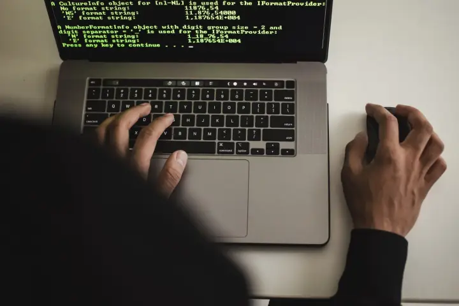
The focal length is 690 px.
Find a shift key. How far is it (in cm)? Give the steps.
Pixel: (278, 135)
Edge pixels: (262, 134), (294, 135)
Size in pixels = sqrt((294 - 262)^2 + (135 - 134)^2) = 32 px
Physical size: about 4.1 cm
Depth = focal length * physical size / size in pixels = 690 * 4.1 / 32 = 88.4 cm
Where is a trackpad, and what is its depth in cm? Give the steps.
Pixel: (217, 194)
Edge pixels: (196, 159), (242, 236)
Size in pixels = sqrt((242 - 196)^2 + (236 - 159)^2) = 90 px
Physical size: about 11.5 cm
Depth = focal length * physical size / size in pixels = 690 * 11.5 / 90 = 88.2 cm
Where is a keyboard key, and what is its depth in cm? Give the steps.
Pixel: (186, 147)
Edge pixels: (155, 147), (215, 147)
Size in pixels = 215 - 155 = 60 px
Physical size: about 7.8 cm
Depth = focal length * physical size / size in pixels = 690 * 7.8 / 60 = 89.7 cm
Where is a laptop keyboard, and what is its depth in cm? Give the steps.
Pixel: (205, 113)
Edge pixels: (87, 101), (295, 122)
Size in pixels = sqrt((295 - 87)^2 + (122 - 101)^2) = 209 px
Physical size: about 28.0 cm
Depth = focal length * physical size / size in pixels = 690 * 28.0 / 209 = 92.4 cm
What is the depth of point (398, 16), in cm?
96.8
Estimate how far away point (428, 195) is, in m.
0.888
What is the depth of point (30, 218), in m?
0.543
